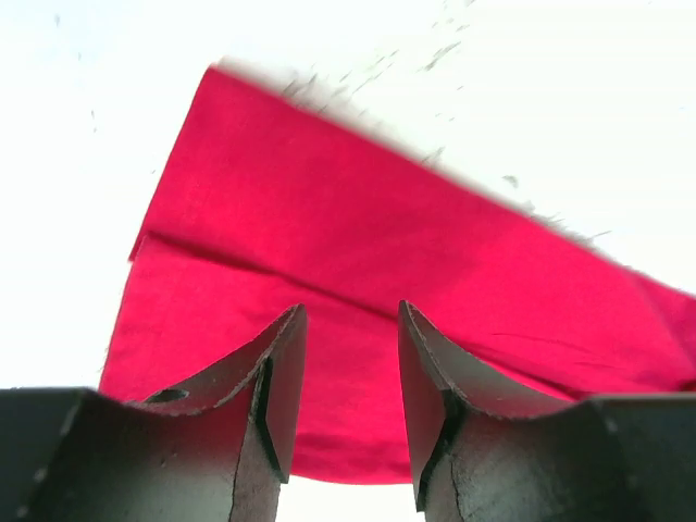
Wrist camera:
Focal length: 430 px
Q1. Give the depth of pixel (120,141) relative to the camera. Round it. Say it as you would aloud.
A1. Nineteen centimetres

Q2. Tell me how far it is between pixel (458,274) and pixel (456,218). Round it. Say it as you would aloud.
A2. Four centimetres

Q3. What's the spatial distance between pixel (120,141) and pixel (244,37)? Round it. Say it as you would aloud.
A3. Seven centimetres

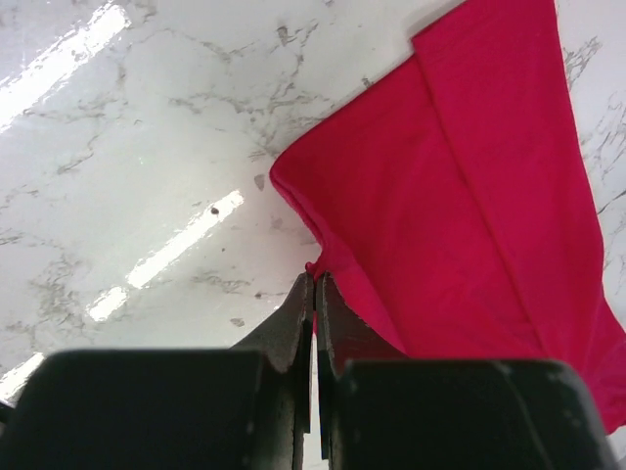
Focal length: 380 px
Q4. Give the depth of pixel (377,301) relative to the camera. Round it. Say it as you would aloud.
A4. Thirty centimetres

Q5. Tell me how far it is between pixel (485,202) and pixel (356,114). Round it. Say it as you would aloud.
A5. Fourteen centimetres

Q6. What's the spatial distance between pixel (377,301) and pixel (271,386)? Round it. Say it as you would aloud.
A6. Twenty-seven centimetres

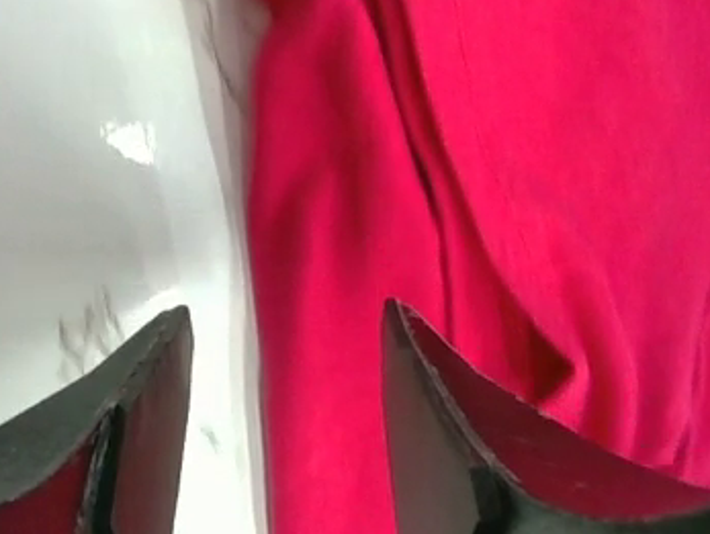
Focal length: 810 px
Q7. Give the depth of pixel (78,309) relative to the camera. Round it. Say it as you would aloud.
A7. Fifteen centimetres

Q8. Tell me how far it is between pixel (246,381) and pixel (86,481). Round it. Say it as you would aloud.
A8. Ten centimetres

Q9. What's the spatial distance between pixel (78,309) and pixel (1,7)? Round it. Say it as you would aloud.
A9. Six centimetres

